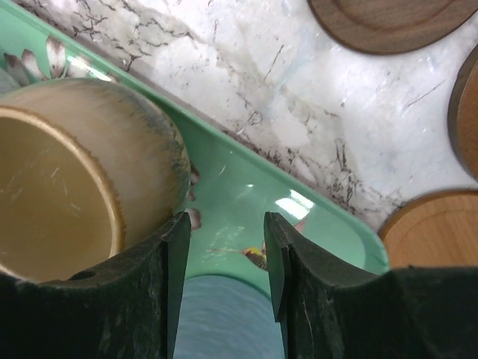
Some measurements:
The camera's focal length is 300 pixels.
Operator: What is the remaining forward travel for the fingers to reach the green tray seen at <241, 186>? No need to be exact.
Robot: 0.04m in the pointing direction.
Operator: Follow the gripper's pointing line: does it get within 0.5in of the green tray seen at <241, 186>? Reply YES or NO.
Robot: NO
